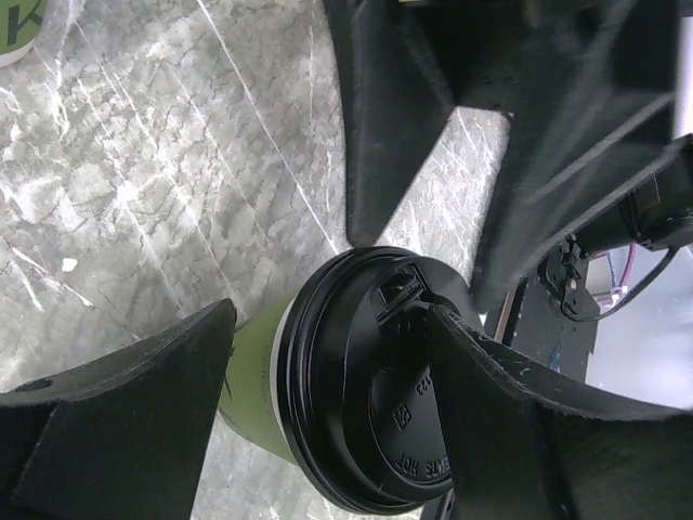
How far must the end effector move forward until its tips are level with the green paper cup at (20,24)?
10.5 cm.
What about the black lid, within 8 cm of the jaw tips?
Yes.
